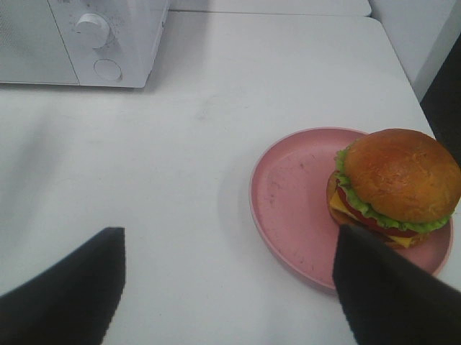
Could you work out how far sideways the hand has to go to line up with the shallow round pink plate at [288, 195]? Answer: 0.071 metres right
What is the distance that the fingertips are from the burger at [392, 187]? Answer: 0.232 metres
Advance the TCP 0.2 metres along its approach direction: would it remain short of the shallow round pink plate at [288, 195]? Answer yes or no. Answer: yes
